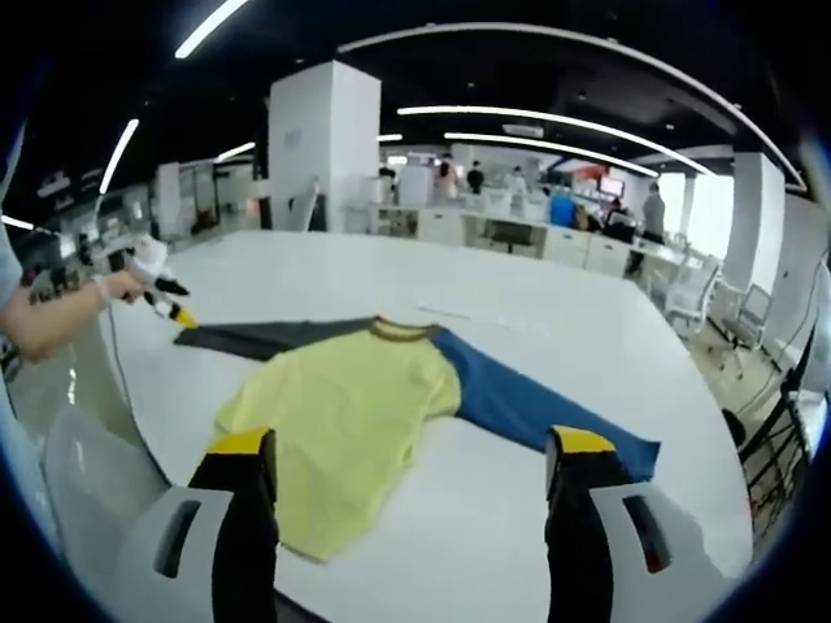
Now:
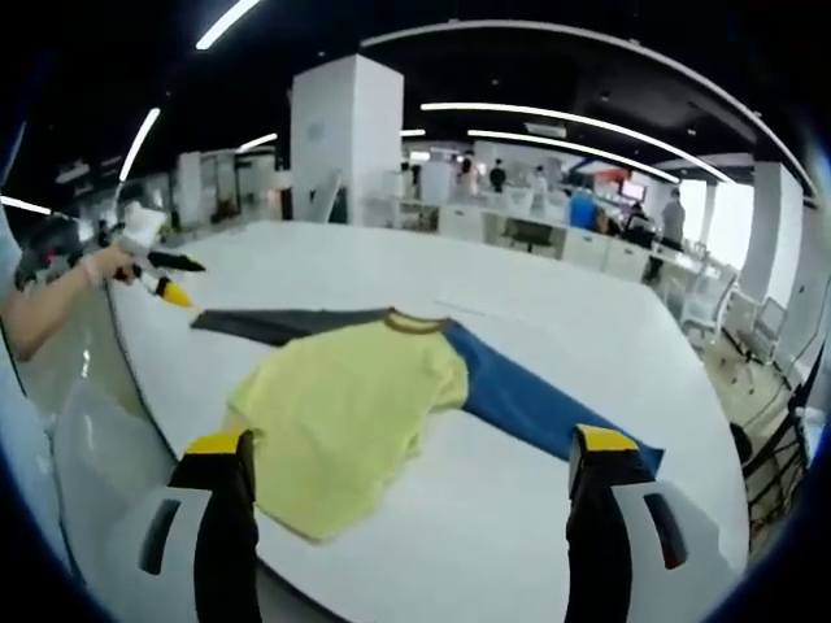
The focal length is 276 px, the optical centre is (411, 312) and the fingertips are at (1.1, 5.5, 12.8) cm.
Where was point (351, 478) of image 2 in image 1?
[347, 495]
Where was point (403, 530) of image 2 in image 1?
[404, 543]
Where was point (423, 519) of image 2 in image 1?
[424, 531]
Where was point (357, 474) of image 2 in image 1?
[353, 490]
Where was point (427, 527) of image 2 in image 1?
[429, 539]
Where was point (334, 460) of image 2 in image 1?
[329, 477]
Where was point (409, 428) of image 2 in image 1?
[403, 440]
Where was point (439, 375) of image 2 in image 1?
[429, 383]
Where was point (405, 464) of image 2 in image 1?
[401, 477]
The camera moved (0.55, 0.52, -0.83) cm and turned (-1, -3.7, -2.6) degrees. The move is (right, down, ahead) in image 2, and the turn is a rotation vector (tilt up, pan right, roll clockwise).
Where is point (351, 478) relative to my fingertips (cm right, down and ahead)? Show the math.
Match in image 1: (347, 495)
Lens distortion: too large to triangulate
Depth by eye ≈ 24.3 cm
Right of the camera ≈ -6.2 cm
Down from the camera ≈ 17.2 cm
From the fingertips = (right, down, depth) − fingertips = (-6.2, 17.2, 24.3) − (1.1, 5.5, 12.8) = (-7.3, 11.7, 11.5) cm
Would closing now pinch that exact spot? no
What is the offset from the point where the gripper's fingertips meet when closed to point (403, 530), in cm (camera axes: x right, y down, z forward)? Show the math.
Match in image 1: (404, 543)
Lens distortion: too large to triangulate
Depth by eye ≈ 20.2 cm
Right of the camera ≈ -0.7 cm
Down from the camera ≈ 20.8 cm
From the fingertips = (right, down, depth) − fingertips = (-0.7, 20.8, 20.2) − (1.1, 5.5, 12.8) = (-1.8, 15.3, 7.4) cm
Would closing now pinch that exact spot? no
